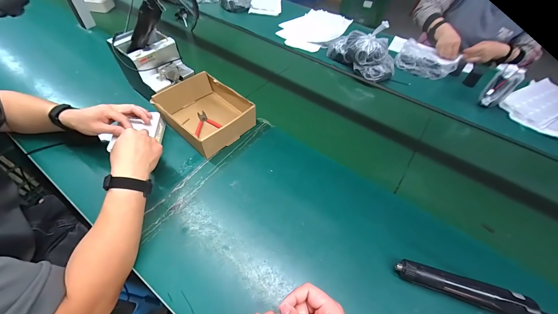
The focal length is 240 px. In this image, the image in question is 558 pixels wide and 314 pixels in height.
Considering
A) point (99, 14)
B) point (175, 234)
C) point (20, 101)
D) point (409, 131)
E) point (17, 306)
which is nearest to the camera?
point (17, 306)

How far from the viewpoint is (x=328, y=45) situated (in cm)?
94.9

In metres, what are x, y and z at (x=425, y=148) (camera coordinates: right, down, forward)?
(0.404, -0.023, 0.653)

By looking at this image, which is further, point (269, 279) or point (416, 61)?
point (416, 61)

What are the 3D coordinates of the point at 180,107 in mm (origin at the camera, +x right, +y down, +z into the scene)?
(-279, -141, 668)

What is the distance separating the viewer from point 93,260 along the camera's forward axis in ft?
1.224

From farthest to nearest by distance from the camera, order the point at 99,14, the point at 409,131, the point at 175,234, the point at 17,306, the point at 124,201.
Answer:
1. the point at 99,14
2. the point at 409,131
3. the point at 175,234
4. the point at 124,201
5. the point at 17,306

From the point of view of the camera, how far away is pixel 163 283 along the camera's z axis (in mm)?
413

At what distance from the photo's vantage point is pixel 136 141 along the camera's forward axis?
0.460 meters

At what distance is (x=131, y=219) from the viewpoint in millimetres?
418

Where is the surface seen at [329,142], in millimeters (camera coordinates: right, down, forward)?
(146, -42, 679)

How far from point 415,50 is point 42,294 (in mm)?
1190

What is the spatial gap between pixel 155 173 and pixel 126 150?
0.409 feet

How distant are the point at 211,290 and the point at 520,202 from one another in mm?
725

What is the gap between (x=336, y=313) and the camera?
32.7 cm

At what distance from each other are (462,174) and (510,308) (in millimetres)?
337

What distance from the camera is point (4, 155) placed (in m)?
0.653

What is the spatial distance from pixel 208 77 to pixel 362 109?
2.031ft

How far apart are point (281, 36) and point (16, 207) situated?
3.186 ft

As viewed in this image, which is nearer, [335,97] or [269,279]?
[269,279]

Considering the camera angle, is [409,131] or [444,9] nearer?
[409,131]

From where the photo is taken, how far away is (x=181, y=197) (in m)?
0.516

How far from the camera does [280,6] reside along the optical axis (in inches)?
46.58
